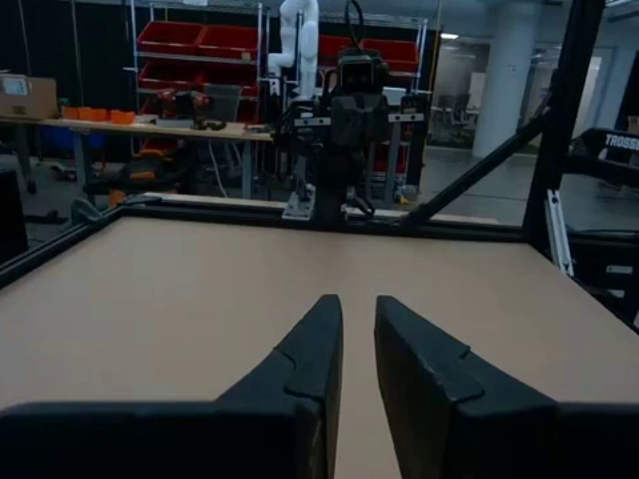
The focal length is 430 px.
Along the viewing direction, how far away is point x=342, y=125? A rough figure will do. Its depth is about 56 cm.
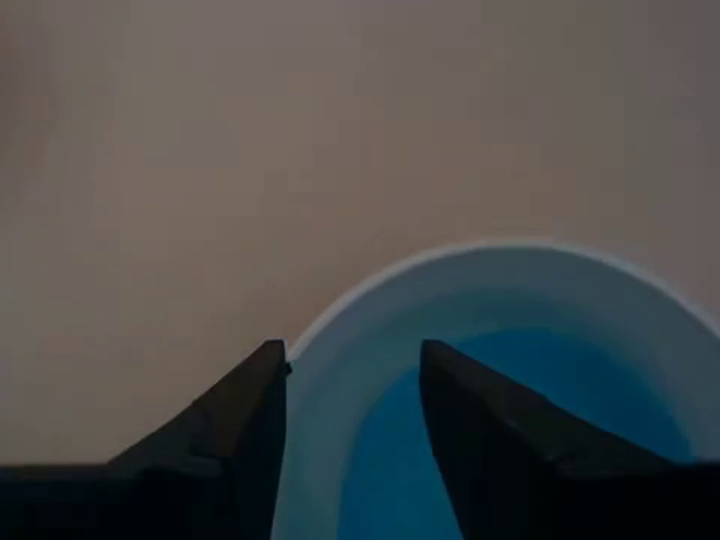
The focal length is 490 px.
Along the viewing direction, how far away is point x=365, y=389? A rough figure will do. Its depth is about 19 cm.
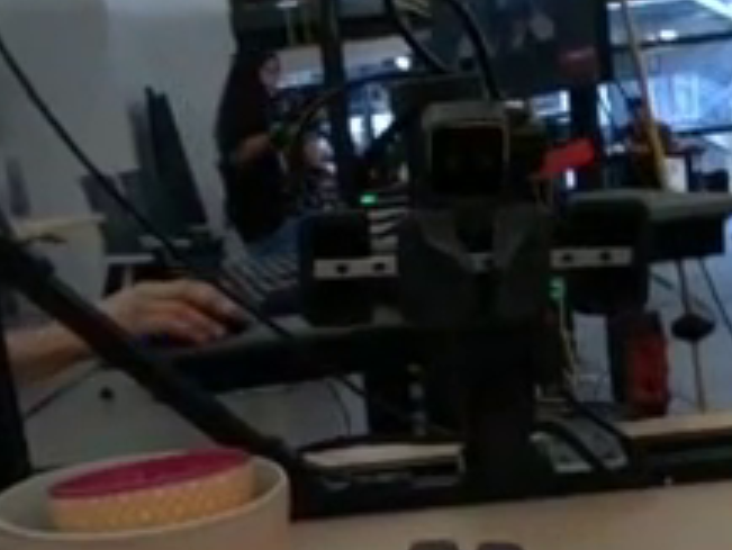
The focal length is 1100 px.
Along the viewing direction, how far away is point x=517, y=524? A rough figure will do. Its depth is about 69 cm.
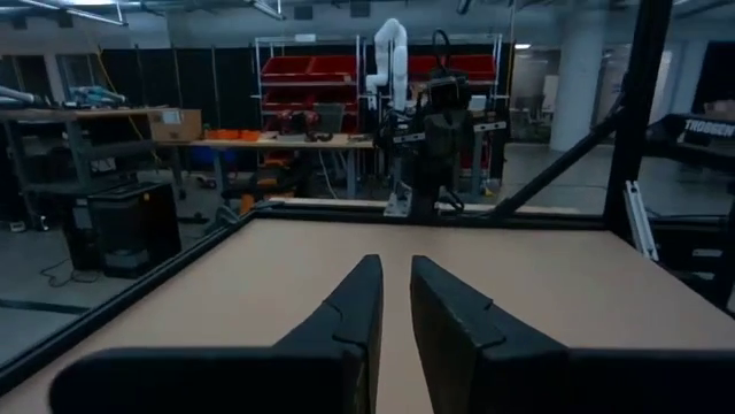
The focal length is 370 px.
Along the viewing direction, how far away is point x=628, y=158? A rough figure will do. Its depth is about 70 cm.
